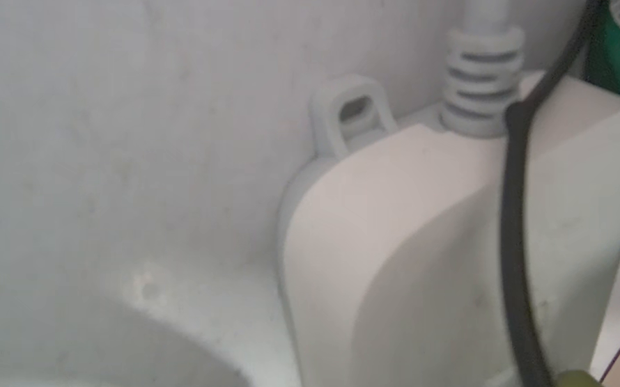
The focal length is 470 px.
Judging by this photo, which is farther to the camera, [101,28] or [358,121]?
[358,121]

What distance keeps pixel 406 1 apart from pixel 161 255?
0.051 metres

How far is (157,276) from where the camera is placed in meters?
0.071

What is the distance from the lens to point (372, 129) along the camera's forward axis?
75 mm

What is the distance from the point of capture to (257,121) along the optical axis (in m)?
0.067

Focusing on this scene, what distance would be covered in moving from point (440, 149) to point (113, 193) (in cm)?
4.7

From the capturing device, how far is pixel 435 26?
0.074 metres

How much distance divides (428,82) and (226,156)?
0.037 metres

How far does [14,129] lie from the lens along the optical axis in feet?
0.171

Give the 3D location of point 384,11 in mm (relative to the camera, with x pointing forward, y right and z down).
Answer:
(68, 11, -26)

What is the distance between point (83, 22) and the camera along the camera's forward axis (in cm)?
5.0

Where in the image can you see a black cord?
(517,245)

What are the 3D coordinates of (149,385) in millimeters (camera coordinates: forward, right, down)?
(80, -26, 29)

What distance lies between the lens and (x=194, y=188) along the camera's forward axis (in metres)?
0.067

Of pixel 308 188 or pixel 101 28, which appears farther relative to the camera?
pixel 308 188

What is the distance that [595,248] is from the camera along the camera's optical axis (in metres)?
0.100

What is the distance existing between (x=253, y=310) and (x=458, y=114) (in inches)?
1.84
